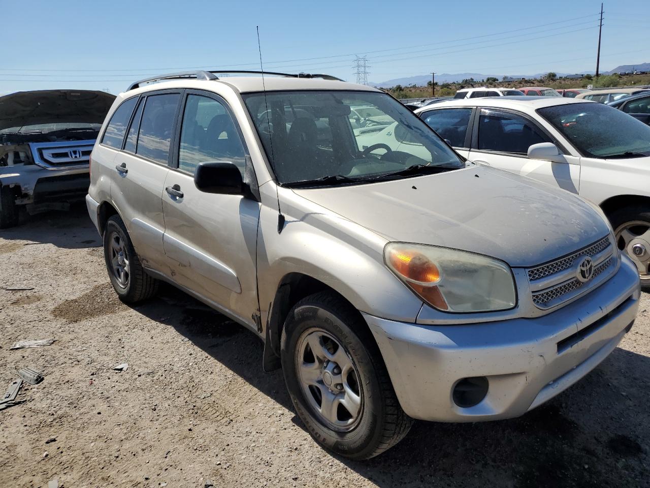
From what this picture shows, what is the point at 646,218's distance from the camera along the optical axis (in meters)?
4.21

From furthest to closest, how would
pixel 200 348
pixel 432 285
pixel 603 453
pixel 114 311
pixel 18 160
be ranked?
pixel 18 160 → pixel 114 311 → pixel 200 348 → pixel 603 453 → pixel 432 285

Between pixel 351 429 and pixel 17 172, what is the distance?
690 cm

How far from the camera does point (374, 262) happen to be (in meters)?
2.15

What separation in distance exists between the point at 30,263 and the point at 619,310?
611 cm

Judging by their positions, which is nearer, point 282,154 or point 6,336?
point 282,154

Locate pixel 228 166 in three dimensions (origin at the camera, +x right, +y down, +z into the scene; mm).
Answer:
(-517, -416, 2658)

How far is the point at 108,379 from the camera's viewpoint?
3363mm

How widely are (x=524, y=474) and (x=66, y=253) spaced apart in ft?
19.2

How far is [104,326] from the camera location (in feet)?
13.7

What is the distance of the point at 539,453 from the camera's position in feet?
8.18

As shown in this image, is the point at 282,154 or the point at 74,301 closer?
the point at 282,154

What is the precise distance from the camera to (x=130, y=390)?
3225 mm

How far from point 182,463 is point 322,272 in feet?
4.10

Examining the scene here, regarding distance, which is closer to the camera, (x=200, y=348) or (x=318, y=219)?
(x=318, y=219)

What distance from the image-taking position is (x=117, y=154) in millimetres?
4246

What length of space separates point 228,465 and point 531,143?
4150 mm

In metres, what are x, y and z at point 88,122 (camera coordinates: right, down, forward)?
(-4.00, -2.05, 8.35)

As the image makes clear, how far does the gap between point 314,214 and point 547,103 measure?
3.84 m

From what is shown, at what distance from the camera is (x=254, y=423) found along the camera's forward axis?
2.84 meters

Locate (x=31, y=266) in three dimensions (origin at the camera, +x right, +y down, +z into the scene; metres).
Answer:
(-3.45, 0.27, 5.82)

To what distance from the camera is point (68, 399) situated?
315 cm

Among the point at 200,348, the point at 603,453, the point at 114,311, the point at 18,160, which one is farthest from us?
the point at 18,160
